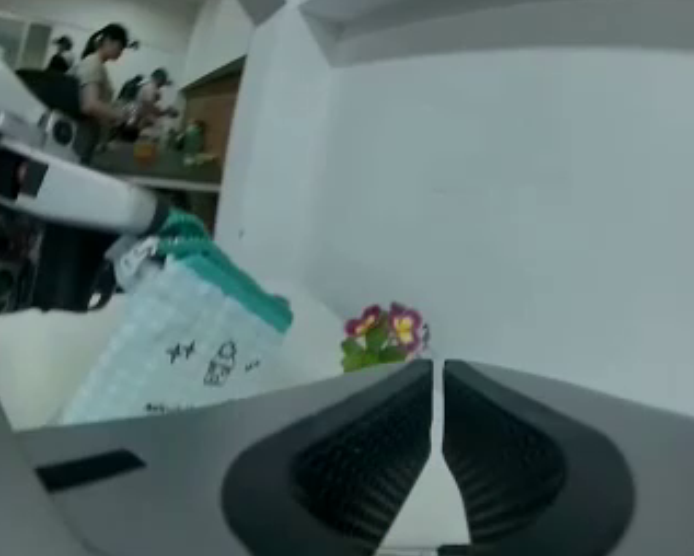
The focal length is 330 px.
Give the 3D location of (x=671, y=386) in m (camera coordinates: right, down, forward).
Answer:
(0.398, 0.172, 0.307)

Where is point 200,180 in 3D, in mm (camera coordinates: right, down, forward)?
(-865, -521, 1870)

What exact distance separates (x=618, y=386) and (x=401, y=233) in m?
0.503

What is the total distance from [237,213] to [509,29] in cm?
95.8

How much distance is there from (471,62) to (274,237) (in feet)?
2.750

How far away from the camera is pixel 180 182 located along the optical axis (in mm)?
1770

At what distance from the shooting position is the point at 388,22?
0.702 m

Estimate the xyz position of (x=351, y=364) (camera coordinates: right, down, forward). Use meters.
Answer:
(0.003, 0.101, 0.403)

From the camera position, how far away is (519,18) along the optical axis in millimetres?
405

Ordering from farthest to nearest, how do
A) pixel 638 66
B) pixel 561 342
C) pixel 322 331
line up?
pixel 322 331, pixel 561 342, pixel 638 66

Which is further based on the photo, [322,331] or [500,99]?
[322,331]

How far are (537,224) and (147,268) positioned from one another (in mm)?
485

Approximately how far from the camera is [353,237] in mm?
882

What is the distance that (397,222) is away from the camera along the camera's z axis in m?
0.730

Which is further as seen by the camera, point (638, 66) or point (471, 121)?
point (471, 121)

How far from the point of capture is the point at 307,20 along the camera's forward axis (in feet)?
2.840

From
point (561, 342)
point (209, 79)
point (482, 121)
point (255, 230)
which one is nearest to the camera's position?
point (561, 342)

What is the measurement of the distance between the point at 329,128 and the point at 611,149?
818 mm

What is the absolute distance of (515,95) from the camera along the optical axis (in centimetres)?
44.3

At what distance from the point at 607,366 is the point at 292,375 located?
449 millimetres

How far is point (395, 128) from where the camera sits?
709mm

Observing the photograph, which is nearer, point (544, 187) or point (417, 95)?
point (544, 187)

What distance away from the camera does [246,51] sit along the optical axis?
144.0cm
